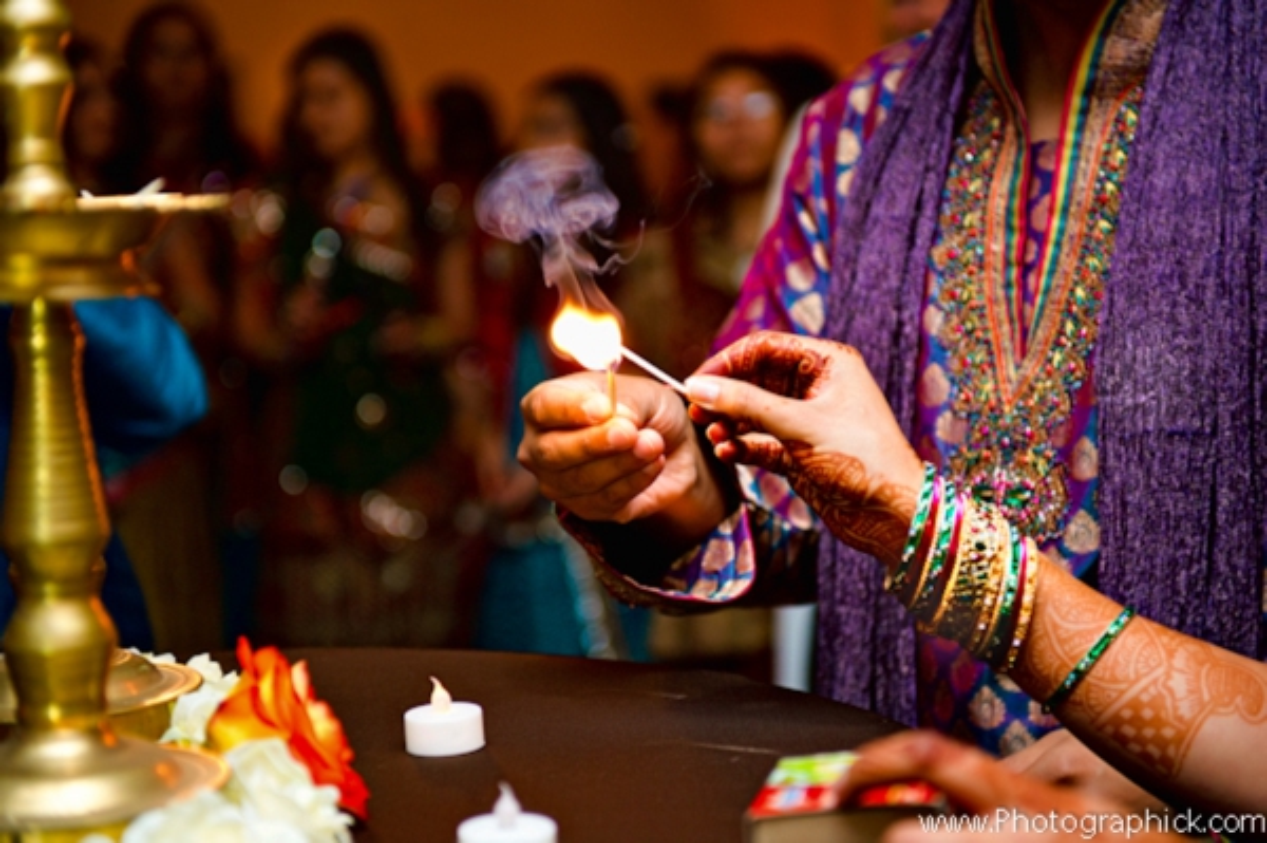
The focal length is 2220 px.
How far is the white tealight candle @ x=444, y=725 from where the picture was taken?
The white tealight candle @ x=444, y=725 sits about 103.6cm away.
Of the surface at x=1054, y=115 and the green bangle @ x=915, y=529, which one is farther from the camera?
The surface at x=1054, y=115 is further.
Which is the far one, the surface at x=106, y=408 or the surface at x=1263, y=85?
The surface at x=106, y=408 is more distant.
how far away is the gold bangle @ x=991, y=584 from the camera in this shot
Estimated at 105.7cm.
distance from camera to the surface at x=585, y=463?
Roughly 114.3cm from the viewpoint.
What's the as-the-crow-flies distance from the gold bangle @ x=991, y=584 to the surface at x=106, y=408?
It's about 74.5cm.
